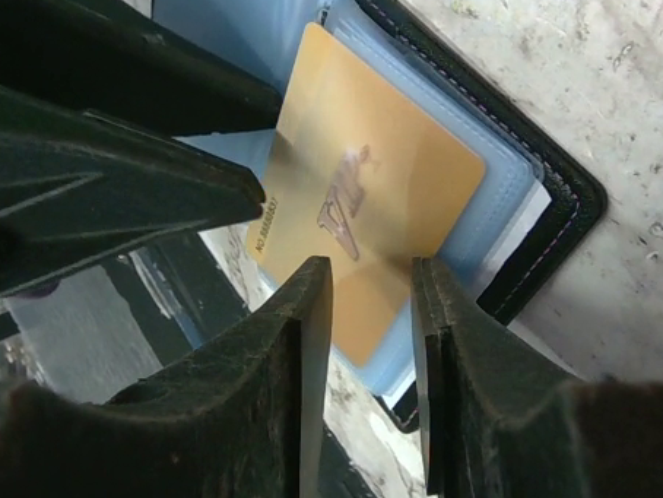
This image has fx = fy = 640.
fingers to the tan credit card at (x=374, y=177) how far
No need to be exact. 21 millimeters.
